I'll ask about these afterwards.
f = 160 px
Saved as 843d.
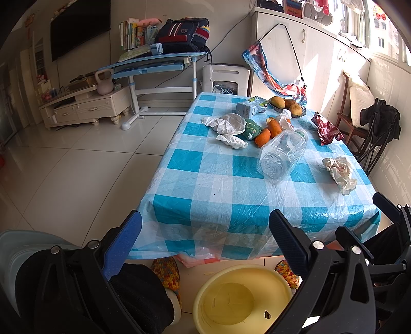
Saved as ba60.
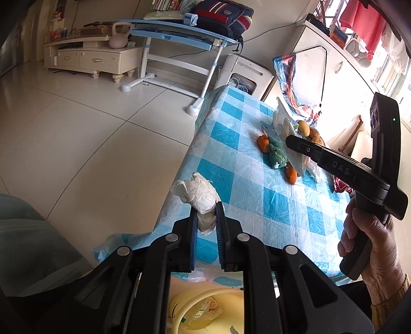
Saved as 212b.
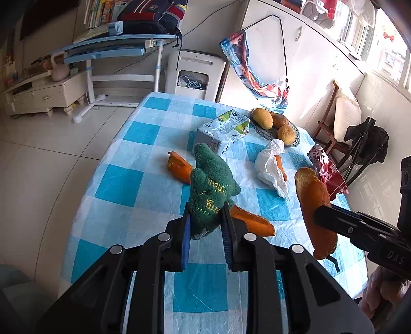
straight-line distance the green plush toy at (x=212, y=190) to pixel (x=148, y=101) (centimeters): 32
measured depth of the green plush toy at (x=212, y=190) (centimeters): 11
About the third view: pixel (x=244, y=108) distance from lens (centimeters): 109
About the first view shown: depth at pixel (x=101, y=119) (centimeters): 144
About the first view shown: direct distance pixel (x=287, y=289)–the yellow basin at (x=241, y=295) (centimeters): 20
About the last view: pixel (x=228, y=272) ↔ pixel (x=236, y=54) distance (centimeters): 101
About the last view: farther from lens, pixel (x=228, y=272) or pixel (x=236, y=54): pixel (x=236, y=54)
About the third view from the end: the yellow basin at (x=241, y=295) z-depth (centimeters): 38
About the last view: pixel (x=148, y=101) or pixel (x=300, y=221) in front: pixel (x=300, y=221)
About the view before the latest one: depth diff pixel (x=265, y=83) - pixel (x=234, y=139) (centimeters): 68
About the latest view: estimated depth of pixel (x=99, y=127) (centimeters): 89
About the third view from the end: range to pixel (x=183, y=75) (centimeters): 128
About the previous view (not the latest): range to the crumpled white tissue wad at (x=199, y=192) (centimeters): 11
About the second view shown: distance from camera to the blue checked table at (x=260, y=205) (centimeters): 22
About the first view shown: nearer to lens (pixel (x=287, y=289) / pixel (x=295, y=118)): pixel (x=287, y=289)
